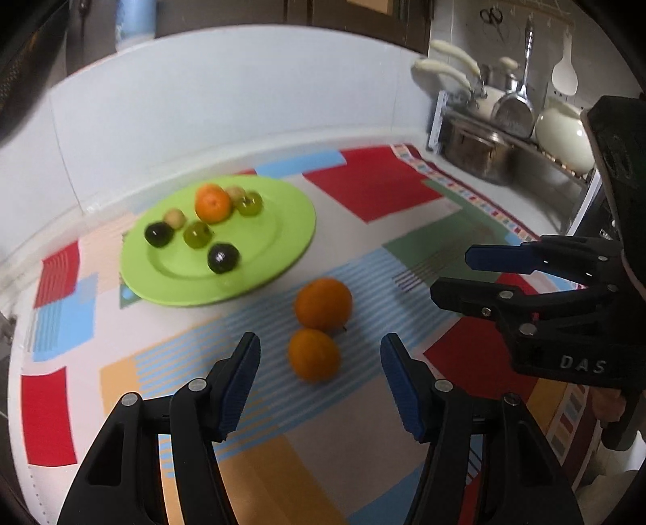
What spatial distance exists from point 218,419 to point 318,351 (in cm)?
7.9

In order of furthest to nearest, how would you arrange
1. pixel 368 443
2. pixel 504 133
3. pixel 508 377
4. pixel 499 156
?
pixel 499 156 > pixel 504 133 > pixel 508 377 > pixel 368 443

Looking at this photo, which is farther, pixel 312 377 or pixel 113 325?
pixel 113 325

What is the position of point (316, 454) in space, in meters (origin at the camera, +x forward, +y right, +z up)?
(0.114, -0.002, -0.102)

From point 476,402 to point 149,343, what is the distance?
20.7 cm

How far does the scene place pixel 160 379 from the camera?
13.6 cm

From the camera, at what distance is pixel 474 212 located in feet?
1.024

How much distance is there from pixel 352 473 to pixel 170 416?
0.106 meters

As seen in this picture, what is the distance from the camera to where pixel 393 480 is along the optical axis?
101 mm

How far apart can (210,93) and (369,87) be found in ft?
0.899

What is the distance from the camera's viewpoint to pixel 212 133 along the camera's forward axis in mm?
276

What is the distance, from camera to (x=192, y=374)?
0.143m

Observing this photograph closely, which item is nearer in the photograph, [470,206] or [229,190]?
[229,190]

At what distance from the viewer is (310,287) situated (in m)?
0.163

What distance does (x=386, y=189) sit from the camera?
0.330m

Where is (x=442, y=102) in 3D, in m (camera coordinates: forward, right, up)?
(0.401, 0.270, 0.378)

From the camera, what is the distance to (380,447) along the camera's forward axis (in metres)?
0.117

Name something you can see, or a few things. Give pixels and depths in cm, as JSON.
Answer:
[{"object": "mandarin", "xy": [213, 205], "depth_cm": 23.5}, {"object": "patchwork mat", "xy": [376, 190], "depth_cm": 32.6}, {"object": "larger orange", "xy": [323, 304], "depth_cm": 15.3}, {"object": "smaller orange", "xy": [314, 354], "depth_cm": 13.5}]
